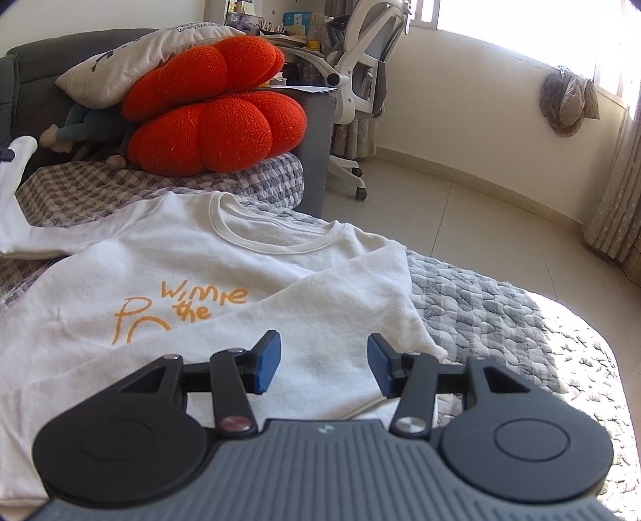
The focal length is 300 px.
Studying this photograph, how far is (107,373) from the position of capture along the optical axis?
144 mm

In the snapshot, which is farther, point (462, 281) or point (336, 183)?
point (336, 183)

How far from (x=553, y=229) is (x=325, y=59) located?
1.738 m

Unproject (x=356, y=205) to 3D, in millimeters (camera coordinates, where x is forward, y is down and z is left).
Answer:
(1370, -284, -155)

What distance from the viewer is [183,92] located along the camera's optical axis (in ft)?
1.350

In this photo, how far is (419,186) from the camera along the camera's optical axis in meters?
1.696

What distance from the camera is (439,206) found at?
1502mm

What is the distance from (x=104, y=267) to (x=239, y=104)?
1.137 feet

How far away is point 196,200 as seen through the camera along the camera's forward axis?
1.094 ft

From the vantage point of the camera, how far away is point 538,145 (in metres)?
1.494

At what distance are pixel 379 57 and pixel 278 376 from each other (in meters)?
1.473

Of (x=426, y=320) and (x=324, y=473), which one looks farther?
(x=426, y=320)

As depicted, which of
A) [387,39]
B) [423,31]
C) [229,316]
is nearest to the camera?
[229,316]

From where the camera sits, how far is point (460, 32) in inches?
54.11

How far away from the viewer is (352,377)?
0.172 meters

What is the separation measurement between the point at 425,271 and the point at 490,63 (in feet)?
6.556

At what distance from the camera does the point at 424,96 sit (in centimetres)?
171.4

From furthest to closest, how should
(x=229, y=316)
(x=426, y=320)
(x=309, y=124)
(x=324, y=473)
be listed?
(x=309, y=124) > (x=426, y=320) > (x=229, y=316) > (x=324, y=473)

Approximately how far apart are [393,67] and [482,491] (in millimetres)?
2232

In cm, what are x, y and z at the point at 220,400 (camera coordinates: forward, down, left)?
(6.5, 3.3, 2.5)

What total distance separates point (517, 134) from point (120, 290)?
217.8 centimetres

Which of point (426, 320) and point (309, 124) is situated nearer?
point (426, 320)

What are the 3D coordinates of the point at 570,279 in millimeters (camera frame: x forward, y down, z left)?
(1094, 68, -1223)
